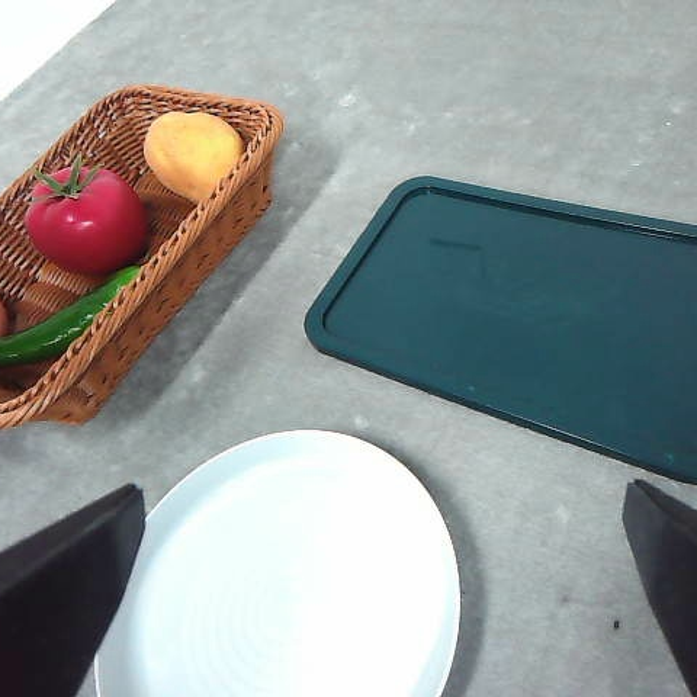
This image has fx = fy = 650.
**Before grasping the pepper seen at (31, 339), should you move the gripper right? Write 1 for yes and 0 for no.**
0

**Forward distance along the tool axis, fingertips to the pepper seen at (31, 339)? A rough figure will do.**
31 centimeters

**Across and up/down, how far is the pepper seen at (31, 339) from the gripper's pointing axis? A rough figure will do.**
left 24 centimeters, then down 8 centimeters

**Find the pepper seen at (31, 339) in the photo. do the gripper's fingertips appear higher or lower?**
lower

